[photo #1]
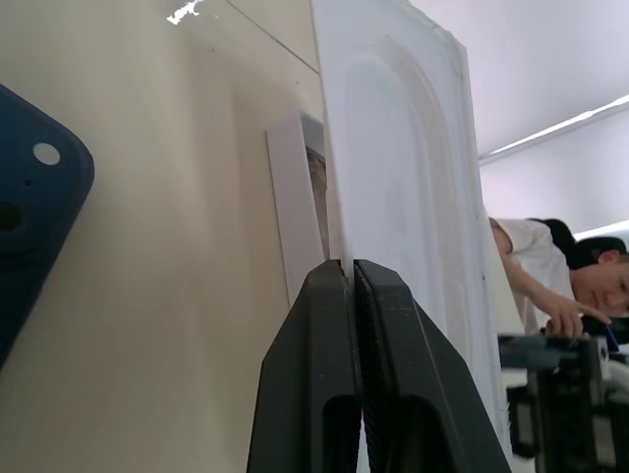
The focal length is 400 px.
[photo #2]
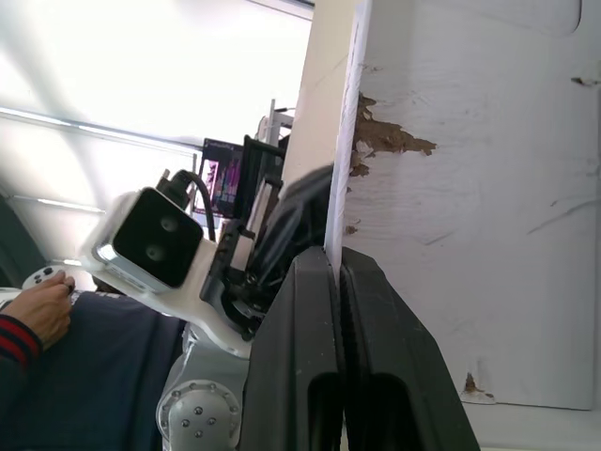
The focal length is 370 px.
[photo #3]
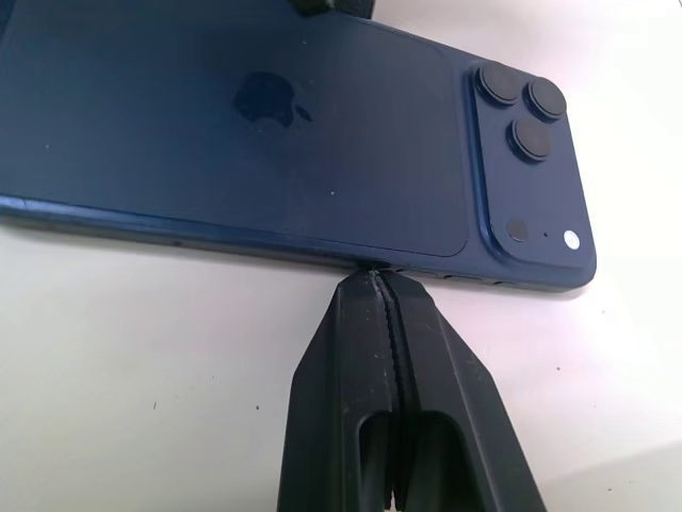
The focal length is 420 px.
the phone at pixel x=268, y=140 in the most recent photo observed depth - 97 mm
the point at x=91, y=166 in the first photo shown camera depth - 116 mm
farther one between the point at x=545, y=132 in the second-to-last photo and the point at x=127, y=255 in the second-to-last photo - the point at x=127, y=255 in the second-to-last photo
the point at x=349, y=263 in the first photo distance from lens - 92 mm
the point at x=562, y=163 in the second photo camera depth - 147 mm
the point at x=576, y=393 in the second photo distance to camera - 134 mm
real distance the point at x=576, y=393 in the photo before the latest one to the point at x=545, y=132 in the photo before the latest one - 100 mm
